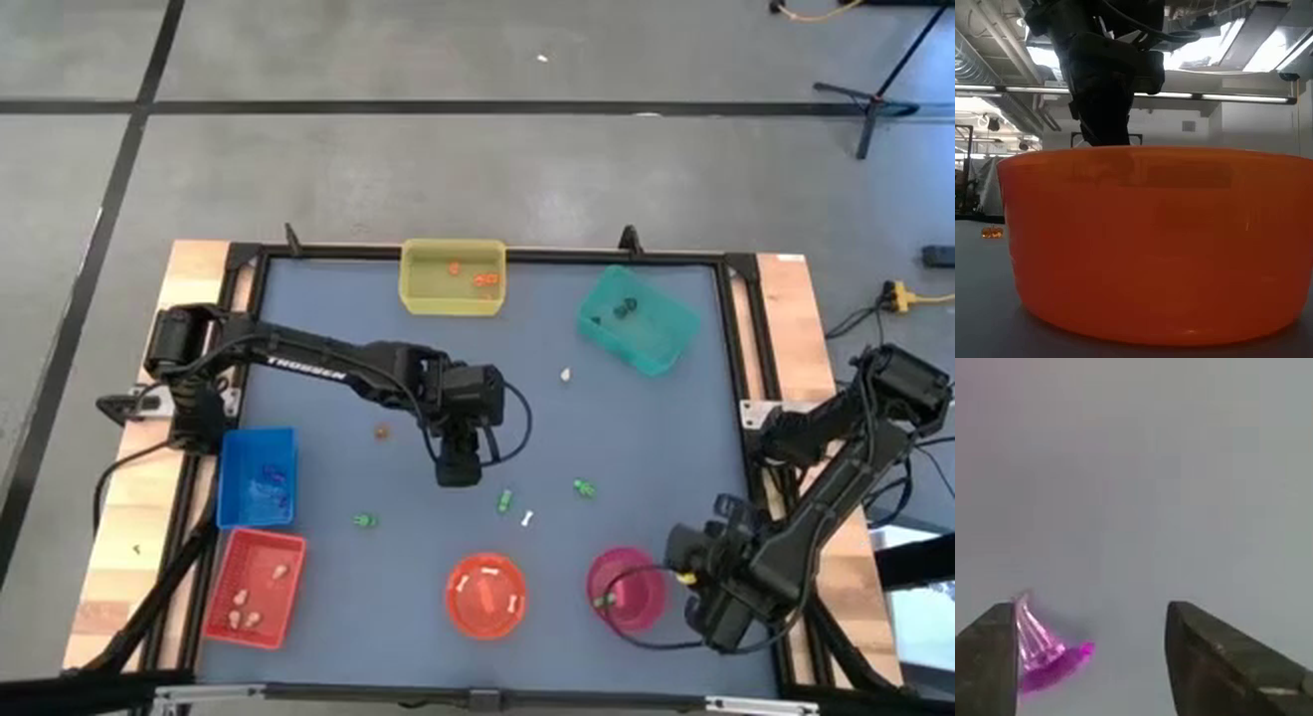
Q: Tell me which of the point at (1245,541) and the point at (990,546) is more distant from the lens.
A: the point at (1245,541)
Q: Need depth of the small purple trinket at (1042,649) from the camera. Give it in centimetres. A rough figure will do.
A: 14 centimetres
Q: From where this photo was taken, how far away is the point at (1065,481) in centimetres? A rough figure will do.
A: 13 centimetres
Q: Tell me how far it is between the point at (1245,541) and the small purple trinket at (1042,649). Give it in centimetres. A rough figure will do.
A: 6 centimetres
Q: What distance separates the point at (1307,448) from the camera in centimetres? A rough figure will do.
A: 14 centimetres
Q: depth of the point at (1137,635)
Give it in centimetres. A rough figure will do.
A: 14 centimetres
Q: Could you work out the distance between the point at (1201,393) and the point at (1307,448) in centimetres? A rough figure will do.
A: 3 centimetres
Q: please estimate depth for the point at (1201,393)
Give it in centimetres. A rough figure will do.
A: 13 centimetres
